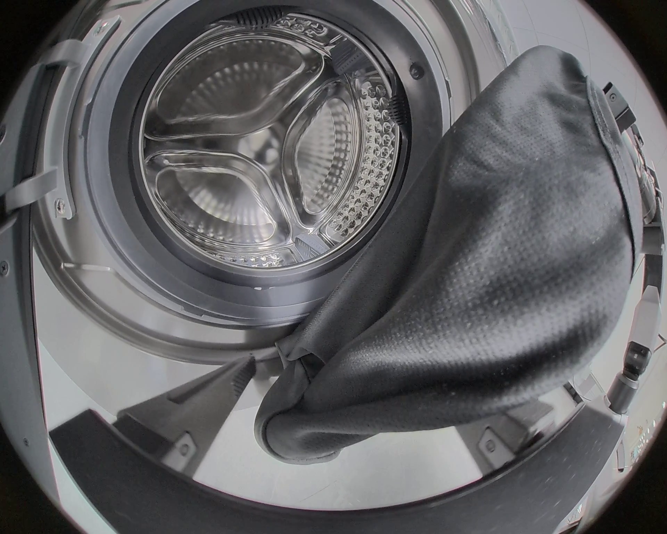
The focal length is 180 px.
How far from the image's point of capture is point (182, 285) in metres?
0.12

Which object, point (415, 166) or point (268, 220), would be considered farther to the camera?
point (268, 220)

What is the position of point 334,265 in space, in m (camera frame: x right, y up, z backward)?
(0.001, 0.002, -0.262)

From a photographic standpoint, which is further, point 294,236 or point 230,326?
point 294,236

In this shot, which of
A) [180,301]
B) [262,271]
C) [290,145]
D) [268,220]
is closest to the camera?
[180,301]

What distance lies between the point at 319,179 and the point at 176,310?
406 millimetres

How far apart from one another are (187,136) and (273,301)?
1.146 ft

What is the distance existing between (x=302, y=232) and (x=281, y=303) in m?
0.32

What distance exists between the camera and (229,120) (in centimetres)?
24.7

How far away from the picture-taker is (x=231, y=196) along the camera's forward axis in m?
0.34

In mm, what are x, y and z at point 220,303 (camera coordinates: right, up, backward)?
(-99, -32, -142)

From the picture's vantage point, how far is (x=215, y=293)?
0.14 meters

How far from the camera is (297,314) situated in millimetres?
195

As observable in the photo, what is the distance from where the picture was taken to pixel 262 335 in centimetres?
18.6

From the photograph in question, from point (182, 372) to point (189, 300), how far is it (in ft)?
0.35

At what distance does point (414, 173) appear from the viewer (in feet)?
0.69

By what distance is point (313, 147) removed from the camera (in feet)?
1.18

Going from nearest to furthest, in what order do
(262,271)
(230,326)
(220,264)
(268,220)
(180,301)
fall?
(180,301)
(230,326)
(220,264)
(262,271)
(268,220)

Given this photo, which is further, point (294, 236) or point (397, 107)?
point (294, 236)

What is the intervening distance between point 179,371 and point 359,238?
291mm

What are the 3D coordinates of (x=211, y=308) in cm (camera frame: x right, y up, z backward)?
(-10.6, -3.6, -13.6)

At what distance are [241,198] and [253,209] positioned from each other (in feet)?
0.12

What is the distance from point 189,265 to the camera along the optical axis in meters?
0.15
